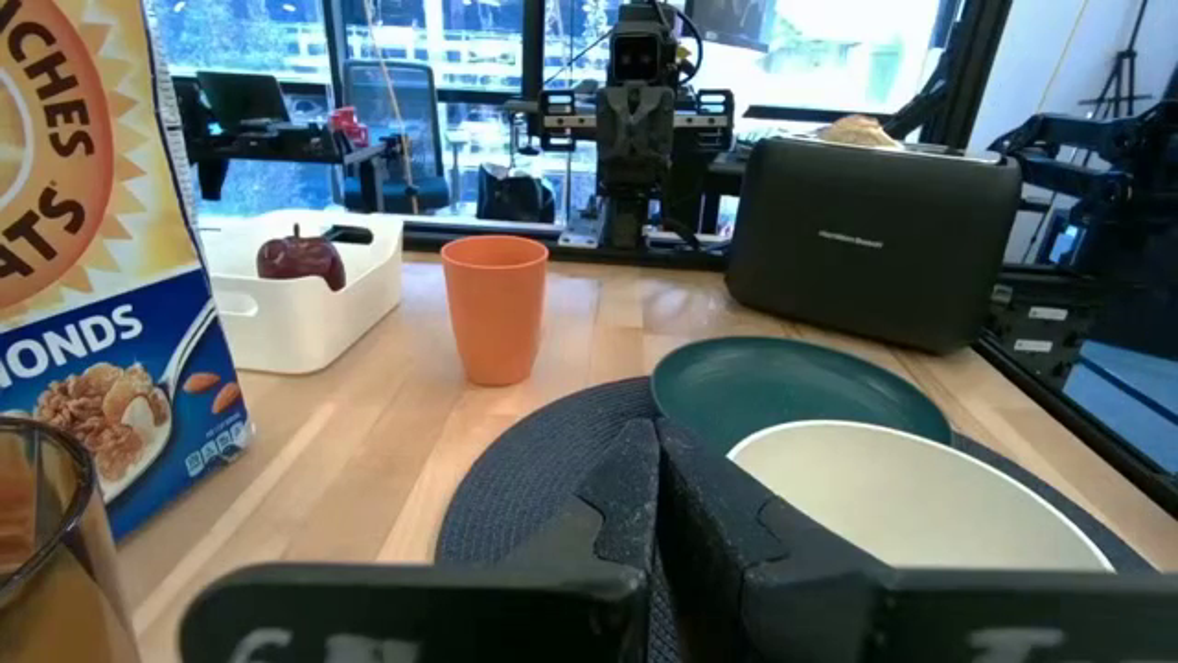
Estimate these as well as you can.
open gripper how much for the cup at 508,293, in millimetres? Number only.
68
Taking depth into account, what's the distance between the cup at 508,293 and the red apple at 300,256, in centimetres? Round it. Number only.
19
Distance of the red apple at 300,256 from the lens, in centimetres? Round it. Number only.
49
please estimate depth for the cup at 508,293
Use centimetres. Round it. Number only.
43
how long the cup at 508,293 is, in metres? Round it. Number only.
0.12
